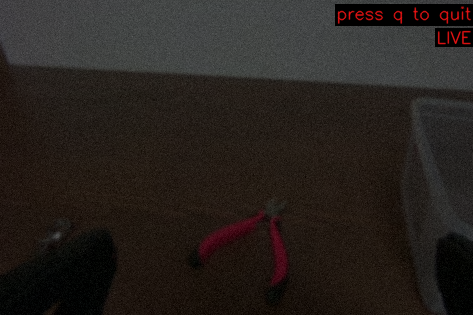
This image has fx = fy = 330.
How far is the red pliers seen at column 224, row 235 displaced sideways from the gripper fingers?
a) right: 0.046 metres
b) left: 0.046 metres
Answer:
b
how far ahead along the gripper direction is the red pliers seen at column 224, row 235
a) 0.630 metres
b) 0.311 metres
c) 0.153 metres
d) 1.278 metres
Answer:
c
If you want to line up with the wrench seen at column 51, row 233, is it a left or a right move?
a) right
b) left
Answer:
b
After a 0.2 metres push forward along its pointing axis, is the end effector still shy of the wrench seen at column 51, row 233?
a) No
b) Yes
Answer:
a
